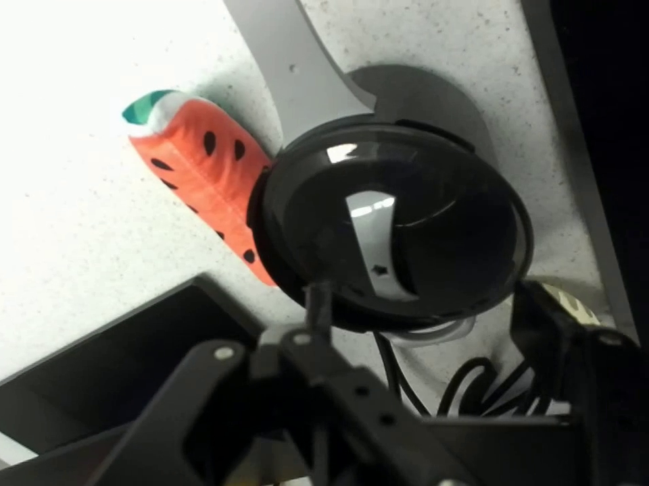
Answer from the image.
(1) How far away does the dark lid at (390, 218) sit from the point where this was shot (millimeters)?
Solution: 186 mm
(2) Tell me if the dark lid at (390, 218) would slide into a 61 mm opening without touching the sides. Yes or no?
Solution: No
